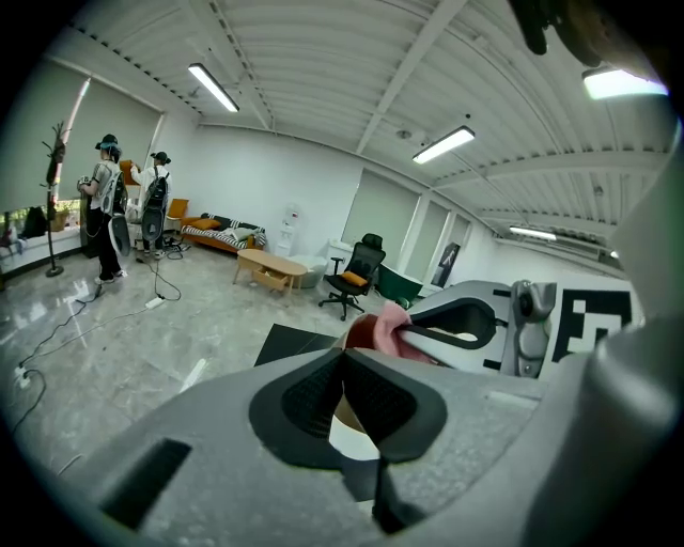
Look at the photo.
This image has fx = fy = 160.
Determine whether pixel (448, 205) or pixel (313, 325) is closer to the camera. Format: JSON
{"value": "pixel (313, 325)"}
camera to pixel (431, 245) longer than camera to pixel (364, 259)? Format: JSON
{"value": true}
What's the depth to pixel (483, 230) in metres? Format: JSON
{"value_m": 3.78}
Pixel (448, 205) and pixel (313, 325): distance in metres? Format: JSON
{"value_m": 4.20}
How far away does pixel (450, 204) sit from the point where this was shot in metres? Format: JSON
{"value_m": 3.55}
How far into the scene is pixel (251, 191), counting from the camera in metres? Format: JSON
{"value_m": 2.92}
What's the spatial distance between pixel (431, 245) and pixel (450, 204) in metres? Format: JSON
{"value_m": 1.20}
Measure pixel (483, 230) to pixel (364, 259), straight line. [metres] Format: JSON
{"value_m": 4.17}
